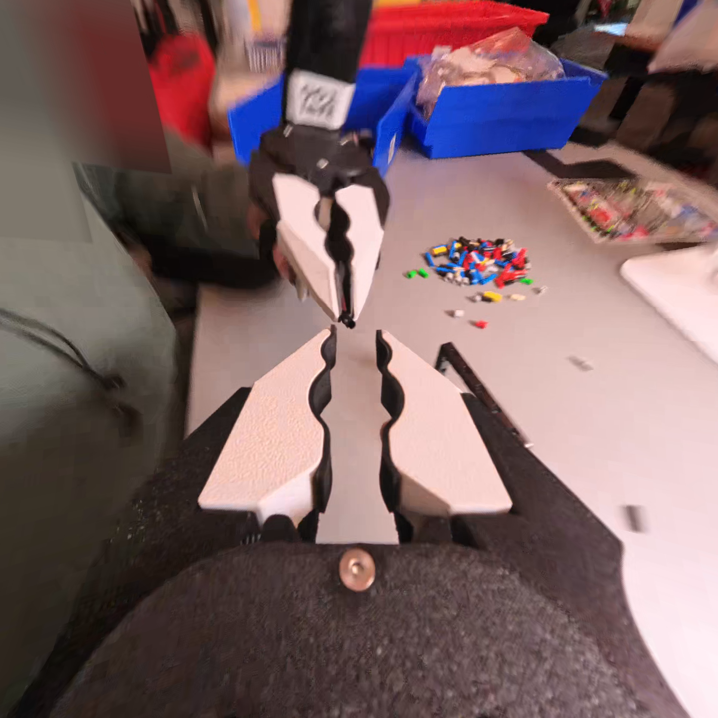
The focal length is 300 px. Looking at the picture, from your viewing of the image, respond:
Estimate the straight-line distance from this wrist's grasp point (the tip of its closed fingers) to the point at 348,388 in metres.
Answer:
0.118

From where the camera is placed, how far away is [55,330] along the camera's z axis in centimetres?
18.6

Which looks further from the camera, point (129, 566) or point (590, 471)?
point (590, 471)

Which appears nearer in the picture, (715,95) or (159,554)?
(159,554)

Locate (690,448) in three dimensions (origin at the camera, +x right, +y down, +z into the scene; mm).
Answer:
(248, 67, 225)

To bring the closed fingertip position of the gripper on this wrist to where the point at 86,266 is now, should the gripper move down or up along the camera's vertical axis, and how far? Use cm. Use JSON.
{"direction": "up", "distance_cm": 5.3}

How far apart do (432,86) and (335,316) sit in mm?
597

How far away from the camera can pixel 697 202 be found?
44.3 centimetres

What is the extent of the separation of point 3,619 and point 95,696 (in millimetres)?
175

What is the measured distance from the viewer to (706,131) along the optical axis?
5.284 feet

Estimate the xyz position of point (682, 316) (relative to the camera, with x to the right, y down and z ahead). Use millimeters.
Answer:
(325, -43, 303)

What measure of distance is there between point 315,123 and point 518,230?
31.4 centimetres

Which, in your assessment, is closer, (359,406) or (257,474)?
(257,474)

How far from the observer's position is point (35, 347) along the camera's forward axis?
17.3cm

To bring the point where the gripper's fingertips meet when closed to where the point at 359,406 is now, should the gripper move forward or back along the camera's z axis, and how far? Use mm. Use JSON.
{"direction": "forward", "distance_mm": 101}

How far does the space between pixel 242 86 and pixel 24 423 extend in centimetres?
84.9

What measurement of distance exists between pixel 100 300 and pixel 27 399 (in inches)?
3.53

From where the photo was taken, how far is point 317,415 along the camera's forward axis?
0.092m

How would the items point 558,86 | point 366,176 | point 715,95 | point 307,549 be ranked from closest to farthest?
point 307,549 < point 366,176 < point 558,86 < point 715,95

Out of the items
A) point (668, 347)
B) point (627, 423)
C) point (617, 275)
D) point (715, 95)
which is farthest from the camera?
point (715, 95)

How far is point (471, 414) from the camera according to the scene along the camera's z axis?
0.281 ft

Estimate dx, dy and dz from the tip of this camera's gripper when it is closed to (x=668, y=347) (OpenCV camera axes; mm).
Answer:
(290, 4, 130)

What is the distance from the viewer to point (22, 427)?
155mm

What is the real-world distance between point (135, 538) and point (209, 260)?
34.9cm

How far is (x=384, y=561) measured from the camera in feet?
0.166

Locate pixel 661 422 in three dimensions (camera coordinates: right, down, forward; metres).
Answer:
(0.239, 0.050, 0.238)

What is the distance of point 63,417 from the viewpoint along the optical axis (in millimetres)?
175
